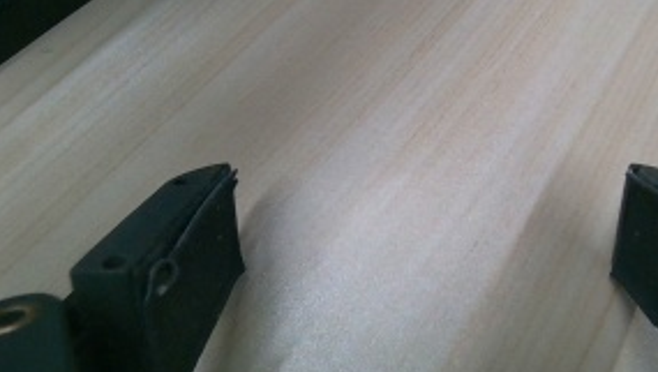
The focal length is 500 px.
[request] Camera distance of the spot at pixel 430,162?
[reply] 11.4 centimeters
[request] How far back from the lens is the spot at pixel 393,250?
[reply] 10.5 centimeters
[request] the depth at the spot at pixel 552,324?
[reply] 9.5 centimeters
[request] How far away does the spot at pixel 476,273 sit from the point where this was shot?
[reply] 10.1 centimeters
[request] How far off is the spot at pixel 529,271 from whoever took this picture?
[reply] 10.0 centimeters
